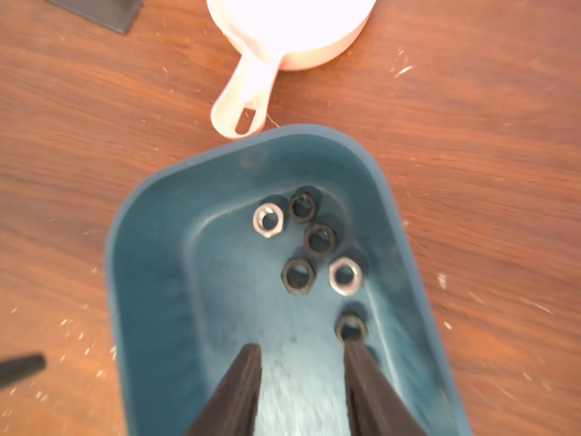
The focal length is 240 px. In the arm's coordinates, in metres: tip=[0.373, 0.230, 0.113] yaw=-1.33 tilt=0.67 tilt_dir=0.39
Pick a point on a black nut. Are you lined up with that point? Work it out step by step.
Black nut: pixel (315, 229)
Where the gripper would land if lowered vertically: (314, 317)
Gap right in the image ≈ 0.002 m
Gap up in the image ≈ 0.061 m
Image right, in the arm's axes = (cos(yaw), sin(yaw)) = (cos(-1.33), sin(-1.33)) = (0.238, -0.971)
Image up, in the arm's axes = (-sin(yaw), cos(yaw)) = (0.971, 0.238)
Move = gap right × image right + gap up × image up = 0.002 × (0.238, -0.971) + 0.061 × (0.971, 0.238) = (0.060, 0.013) m
Goal = tip + move = (0.373, 0.230) + (0.060, 0.013) = (0.433, 0.243) m
Length of the move = √(0.060² + 0.013²) = 0.061 m
Lined up (within 0.02 m)? 0.061 ≥ 0.02, so no
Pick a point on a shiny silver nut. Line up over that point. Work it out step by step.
Shiny silver nut: pixel (267, 209)
Where the gripper would land if lowered vertically: (314, 317)
Gap right in the image ≈ -0.037 m
Gap up in the image ≈ 0.077 m
Image right, in the arm's axes = (cos(yaw), sin(yaw)) = (cos(-1.33), sin(-1.33)) = (0.238, -0.971)
Image up, in the arm's axes = (-sin(yaw), cos(yaw)) = (0.971, 0.238)
Move = gap right × image right + gap up × image up = -0.037 × (0.238, -0.971) + 0.077 × (0.971, 0.238) = (0.066, 0.054) m
Goal = tip + move = (0.373, 0.230) + (0.066, 0.054) = (0.439, 0.284) m
Length of the move = √(0.066² + 0.054²) = 0.085 m
Lined up before moving (within 0.02 m)? 0.085 ≥ 0.02, so no
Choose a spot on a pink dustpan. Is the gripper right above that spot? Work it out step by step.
Pink dustpan: pixel (291, 35)
Where the gripper would land if lowered vertically: (314, 317)
Gap right in the image ≈ -0.020 m
Gap up in the image ≈ 0.233 m
Image right, in the arm's axes = (cos(yaw), sin(yaw)) = (cos(-1.33), sin(-1.33)) = (0.238, -0.971)
Image up, in the arm's axes = (-sin(yaw), cos(yaw)) = (0.971, 0.238)
Move = gap right × image right + gap up × image up = -0.020 × (0.238, -0.971) + 0.233 × (0.971, 0.238) = (0.221, 0.075) m
Goal = tip + move = (0.373, 0.230) + (0.221, 0.075) = (0.594, 0.305) m
Length of the move = √(0.221² + 0.075²) = 0.233 m
Lined up (within 0.02 m)? 0.233 ≥ 0.02, so no
